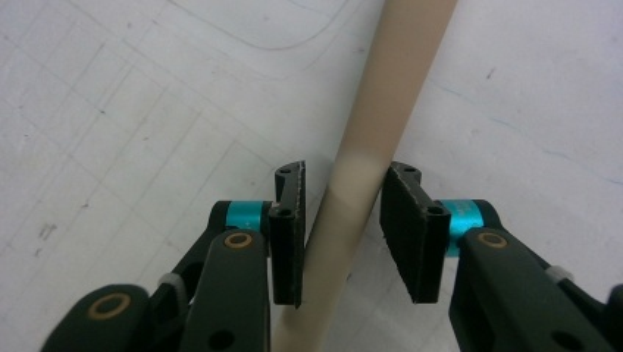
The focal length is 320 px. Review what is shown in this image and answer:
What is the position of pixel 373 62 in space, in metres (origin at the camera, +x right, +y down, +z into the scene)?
(0.017, -0.030, 0.085)

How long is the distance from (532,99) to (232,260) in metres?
0.110

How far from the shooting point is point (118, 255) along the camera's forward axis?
0.421ft

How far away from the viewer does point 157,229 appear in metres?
0.126

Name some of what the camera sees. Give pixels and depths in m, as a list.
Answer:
- beige slotted spoon (368,147): 0.084 m

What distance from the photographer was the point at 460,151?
11.0 centimetres

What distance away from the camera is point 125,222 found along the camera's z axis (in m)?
0.129

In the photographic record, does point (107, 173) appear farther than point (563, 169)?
Yes

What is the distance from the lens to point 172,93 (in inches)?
5.16

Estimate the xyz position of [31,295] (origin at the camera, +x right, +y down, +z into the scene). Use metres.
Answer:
(-0.117, 0.050, 0.133)

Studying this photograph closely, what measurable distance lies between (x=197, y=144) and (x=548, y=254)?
13.0 centimetres

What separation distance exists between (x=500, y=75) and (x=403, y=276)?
0.080 meters

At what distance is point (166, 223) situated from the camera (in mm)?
126

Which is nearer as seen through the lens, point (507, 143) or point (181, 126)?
point (507, 143)

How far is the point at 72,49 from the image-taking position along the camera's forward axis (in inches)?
5.58

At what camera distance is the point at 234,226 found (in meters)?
0.079

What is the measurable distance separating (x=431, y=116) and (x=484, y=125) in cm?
1.8

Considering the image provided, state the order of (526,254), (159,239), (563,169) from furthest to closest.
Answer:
(159,239) → (563,169) → (526,254)
